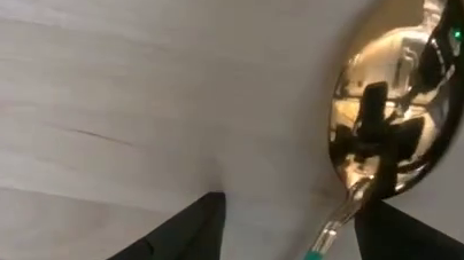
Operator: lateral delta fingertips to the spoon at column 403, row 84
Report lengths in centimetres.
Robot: Right by 2 centimetres.
